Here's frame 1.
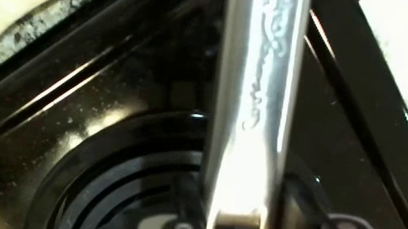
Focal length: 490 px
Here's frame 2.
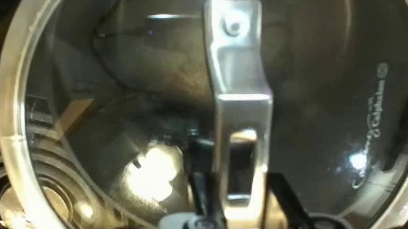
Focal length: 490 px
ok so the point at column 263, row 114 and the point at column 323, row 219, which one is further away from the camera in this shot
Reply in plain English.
The point at column 263, row 114 is more distant.
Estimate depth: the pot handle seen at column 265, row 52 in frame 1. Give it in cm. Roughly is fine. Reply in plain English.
Depth: 15 cm.
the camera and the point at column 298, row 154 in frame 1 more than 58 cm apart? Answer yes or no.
No.
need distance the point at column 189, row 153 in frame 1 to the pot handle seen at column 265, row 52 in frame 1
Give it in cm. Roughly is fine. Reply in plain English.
roughly 12 cm
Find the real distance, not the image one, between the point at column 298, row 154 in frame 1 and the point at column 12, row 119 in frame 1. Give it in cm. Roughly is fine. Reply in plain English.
It comes to 15 cm.
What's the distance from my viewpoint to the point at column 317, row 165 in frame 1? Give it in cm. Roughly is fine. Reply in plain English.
The depth is 28 cm.
